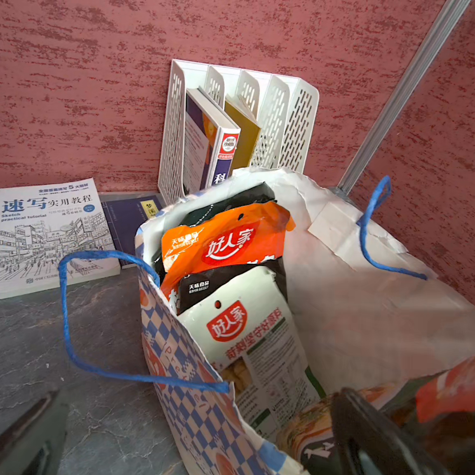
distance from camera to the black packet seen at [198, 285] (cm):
29.3
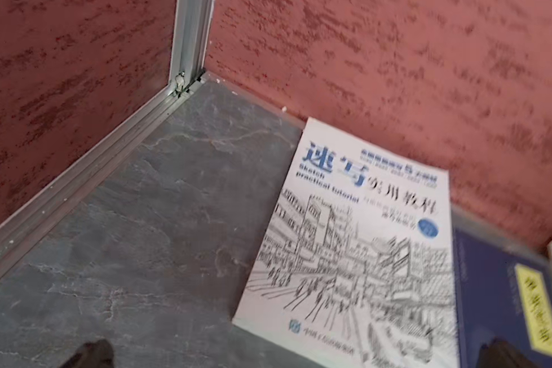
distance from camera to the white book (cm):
33.9
